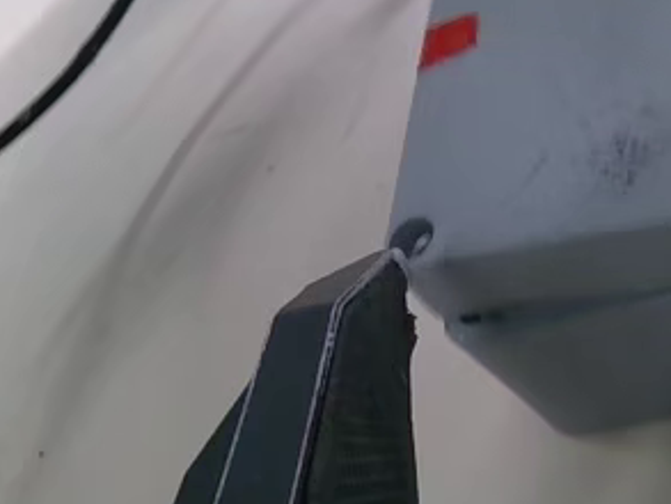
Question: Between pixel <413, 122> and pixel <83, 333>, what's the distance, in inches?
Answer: 5.2 in.

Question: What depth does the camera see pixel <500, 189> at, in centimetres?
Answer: 11.2 cm.

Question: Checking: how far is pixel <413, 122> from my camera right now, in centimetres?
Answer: 12.7 cm.

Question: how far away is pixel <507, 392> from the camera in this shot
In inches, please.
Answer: 6.0 in.

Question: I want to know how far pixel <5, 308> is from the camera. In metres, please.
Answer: 0.255 m.

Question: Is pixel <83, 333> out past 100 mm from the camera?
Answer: Yes.

